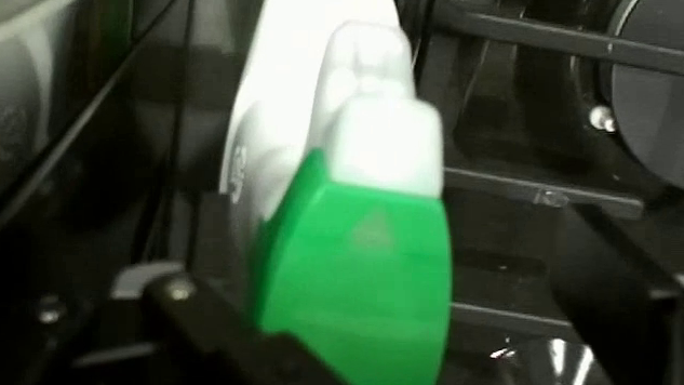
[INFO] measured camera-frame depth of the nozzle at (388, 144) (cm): 13
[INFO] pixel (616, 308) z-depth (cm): 14
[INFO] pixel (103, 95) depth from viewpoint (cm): 17
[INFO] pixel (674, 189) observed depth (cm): 37
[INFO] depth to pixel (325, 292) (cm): 13
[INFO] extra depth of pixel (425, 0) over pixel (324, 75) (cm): 15
